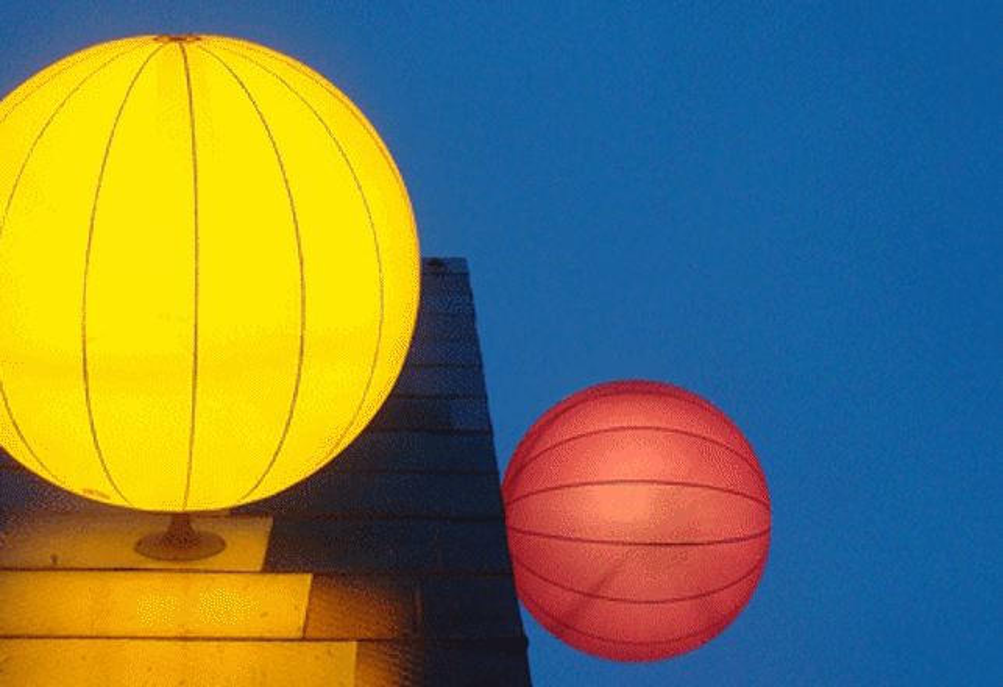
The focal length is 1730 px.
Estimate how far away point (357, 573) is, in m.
4.46
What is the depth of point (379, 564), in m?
4.51
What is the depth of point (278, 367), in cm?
387.0
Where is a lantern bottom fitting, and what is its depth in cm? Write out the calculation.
Location: (180, 542)
Endpoints: (136, 544), (225, 542)
Apparent size = √((225 - 136)² + (544 - 542)²) = 89 px
Physical size ≈ 23.2 cm
Distance = focal length × physical size / apparent size = 1730 × 23.2 / 89 = 451.0 cm
